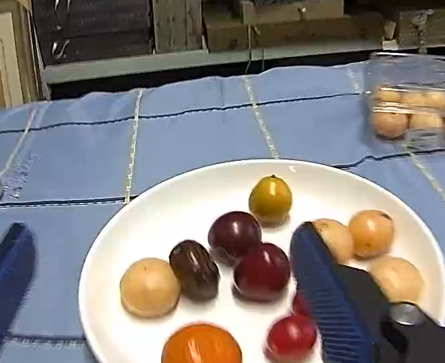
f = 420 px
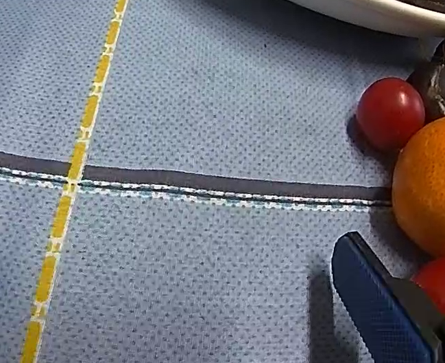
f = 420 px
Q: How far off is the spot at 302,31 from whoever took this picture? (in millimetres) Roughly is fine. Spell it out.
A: One hundred eighty-five millimetres.
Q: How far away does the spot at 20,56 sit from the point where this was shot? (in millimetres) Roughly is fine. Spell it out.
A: One hundred forty-eight millimetres.
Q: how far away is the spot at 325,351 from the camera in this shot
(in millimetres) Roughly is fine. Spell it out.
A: One hundred nineteen millimetres.
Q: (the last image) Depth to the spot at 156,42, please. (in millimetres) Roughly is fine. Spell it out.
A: One hundred sixty-five millimetres.
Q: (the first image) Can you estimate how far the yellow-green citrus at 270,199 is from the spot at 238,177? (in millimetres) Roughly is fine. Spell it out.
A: Fifty-two millimetres.
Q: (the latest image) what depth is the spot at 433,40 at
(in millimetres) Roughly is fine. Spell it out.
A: Two hundred eight millimetres.
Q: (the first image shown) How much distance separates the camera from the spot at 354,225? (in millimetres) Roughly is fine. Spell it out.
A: Three hundred fourteen millimetres.
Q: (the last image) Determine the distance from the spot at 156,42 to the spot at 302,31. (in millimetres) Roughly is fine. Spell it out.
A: Sixty-nine millimetres.
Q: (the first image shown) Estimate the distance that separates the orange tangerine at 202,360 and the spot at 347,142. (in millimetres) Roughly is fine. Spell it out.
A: Three hundred twenty-seven millimetres.
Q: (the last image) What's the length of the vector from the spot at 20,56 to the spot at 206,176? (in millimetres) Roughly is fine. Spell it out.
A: Eighty-eight millimetres.
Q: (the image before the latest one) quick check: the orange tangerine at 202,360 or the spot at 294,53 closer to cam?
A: The orange tangerine at 202,360.
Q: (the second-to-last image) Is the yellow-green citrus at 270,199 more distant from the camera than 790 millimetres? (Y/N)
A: N.
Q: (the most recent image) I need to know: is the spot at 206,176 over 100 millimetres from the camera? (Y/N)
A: Y.
